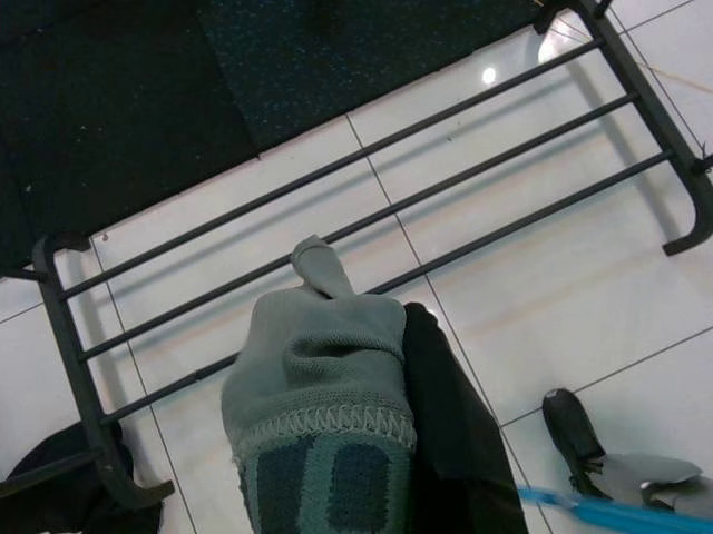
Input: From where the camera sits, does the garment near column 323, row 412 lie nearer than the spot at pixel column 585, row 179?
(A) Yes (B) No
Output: (A)
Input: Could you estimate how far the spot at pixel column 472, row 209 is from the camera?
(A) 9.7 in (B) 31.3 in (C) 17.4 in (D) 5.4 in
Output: (B)
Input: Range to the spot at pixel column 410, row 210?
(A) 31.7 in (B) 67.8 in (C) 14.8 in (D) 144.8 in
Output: (A)
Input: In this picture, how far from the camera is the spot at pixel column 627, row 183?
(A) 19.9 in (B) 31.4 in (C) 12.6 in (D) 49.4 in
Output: (B)
